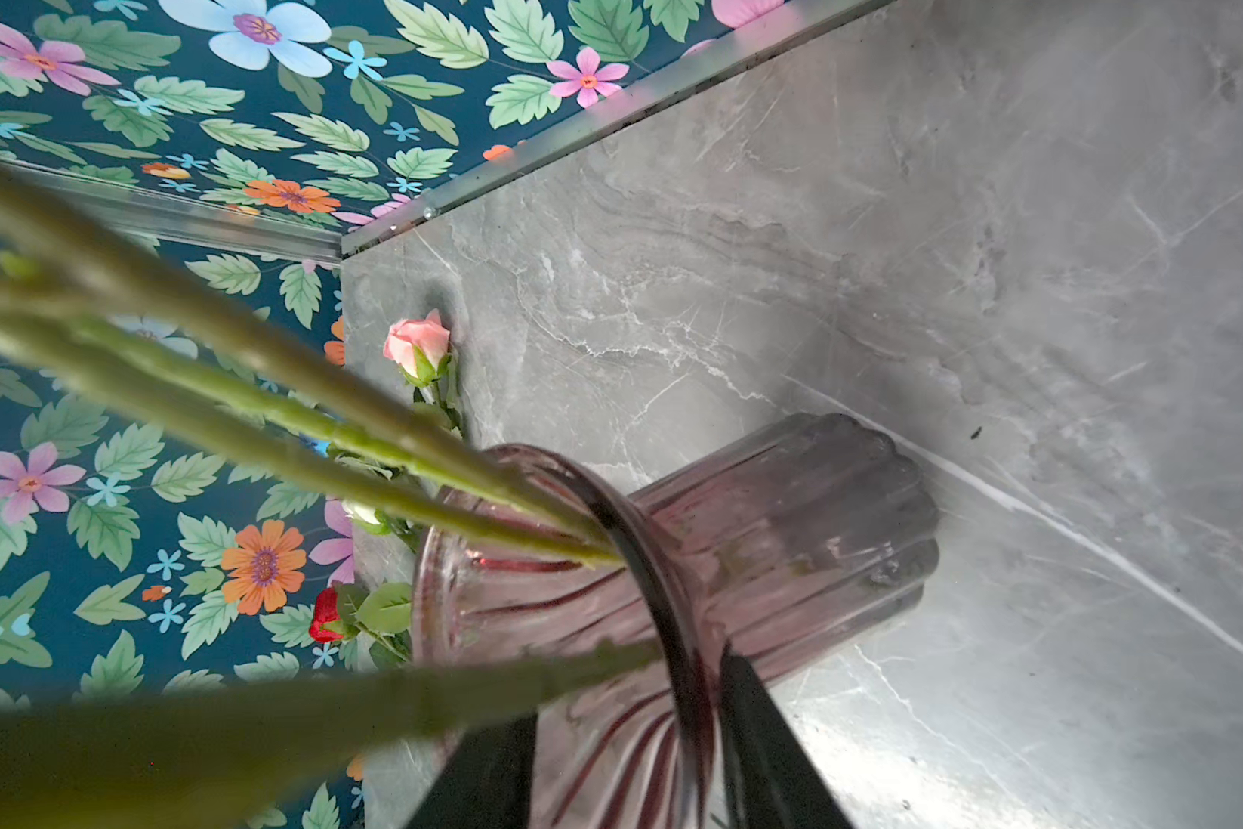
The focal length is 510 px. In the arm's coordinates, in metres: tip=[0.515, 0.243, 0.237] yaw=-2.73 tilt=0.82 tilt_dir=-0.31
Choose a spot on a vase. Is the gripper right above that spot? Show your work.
Vase: at (648, 583)
Spot straight below the gripper: (878, 515)
Offset right in the picture ≈ 0.003 m
Offset up in the picture ≈ 0.016 m, after correcting for the viewing angle (in raw pixels, the point is below the landing spot)
Picture right, in the arm's axes = (cos(yaw), sin(yaw)) = (cos(-2.73), sin(-2.73)) = (-0.916, -0.400)
Picture up, in the arm's axes = (-sin(yaw), cos(yaw)) = (0.400, -0.916)
Move = offset right × picture right + offset up × picture up = 0.003 × (-0.916, -0.400) + 0.016 × (0.400, -0.916) = (0.004, -0.016) m
New position = tip + move = (0.515, 0.243) + (0.004, -0.016) = (0.519, 0.227) m
Length of the move = √(0.004² + (-0.016)²) = 0.016 m
Lined up (within 0.02 m)? 0.016 < 0.02, so yes
